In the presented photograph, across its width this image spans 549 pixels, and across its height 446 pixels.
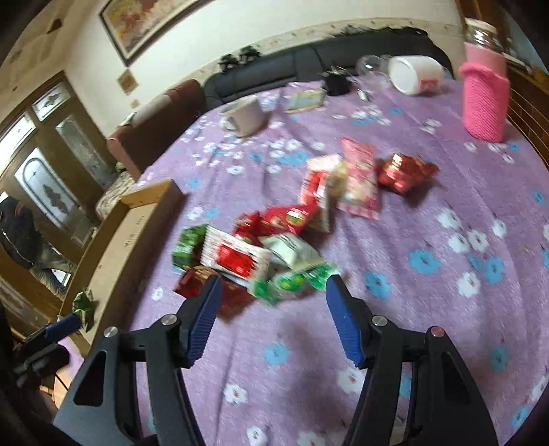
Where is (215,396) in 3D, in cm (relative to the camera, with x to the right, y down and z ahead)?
(-4.5, 13.2, 12.1)

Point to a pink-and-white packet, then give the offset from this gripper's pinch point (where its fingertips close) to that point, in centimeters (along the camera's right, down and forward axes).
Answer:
(359,178), offset (7.8, -8.1, 5.0)

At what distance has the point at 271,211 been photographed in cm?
20.1

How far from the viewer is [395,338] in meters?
0.060

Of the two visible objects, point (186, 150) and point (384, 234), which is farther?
point (186, 150)

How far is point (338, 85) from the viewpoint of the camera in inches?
14.48

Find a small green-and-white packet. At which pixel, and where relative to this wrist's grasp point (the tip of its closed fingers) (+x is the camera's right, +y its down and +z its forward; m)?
[292,280], offset (0.013, 0.002, 0.021)

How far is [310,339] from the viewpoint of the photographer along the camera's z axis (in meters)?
0.132

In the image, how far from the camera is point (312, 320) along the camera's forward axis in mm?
141

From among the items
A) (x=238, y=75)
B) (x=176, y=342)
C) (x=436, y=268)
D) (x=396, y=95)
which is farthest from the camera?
(x=238, y=75)

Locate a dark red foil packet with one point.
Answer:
[206, 281]

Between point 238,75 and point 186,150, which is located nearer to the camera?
point 186,150

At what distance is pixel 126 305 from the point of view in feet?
0.677

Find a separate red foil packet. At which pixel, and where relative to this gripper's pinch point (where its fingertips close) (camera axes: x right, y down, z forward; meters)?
(407,173), offset (0.118, -0.084, 0.027)

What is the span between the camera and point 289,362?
12.6cm

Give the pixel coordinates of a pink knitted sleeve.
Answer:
(486, 98)

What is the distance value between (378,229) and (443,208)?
0.070 m

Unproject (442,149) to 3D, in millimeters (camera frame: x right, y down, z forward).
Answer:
(211, -96, 186)

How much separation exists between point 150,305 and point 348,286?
0.698ft

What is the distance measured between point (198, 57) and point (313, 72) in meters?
1.062

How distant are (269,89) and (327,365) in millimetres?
1508

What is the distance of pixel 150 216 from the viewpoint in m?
0.257
